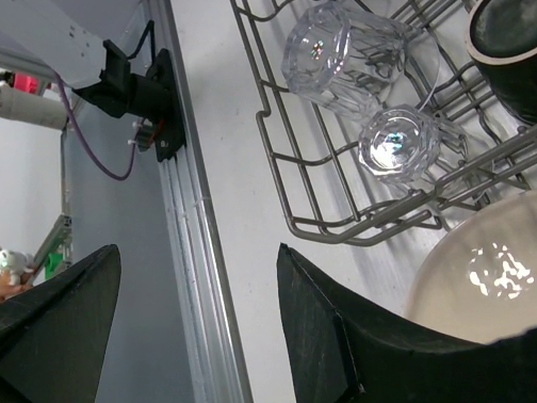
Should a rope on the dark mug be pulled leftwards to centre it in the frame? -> yes
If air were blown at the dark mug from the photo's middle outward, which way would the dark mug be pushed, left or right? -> right
